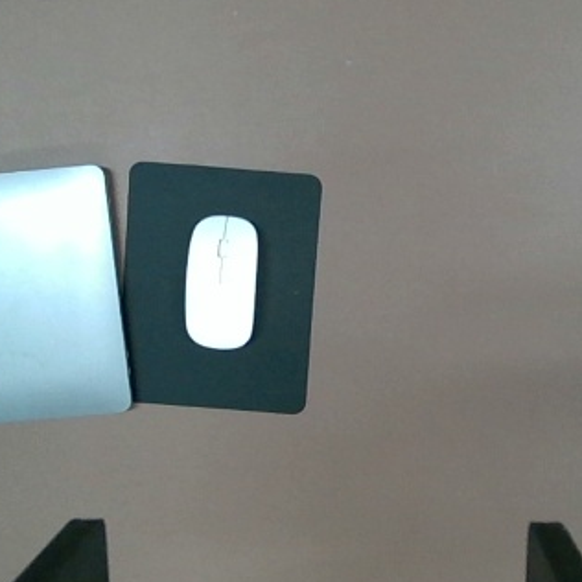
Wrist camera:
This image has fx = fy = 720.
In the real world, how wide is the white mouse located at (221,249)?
About 0.058 m.
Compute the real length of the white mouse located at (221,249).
About 0.113 m.
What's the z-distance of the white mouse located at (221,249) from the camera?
About 0.600 m.
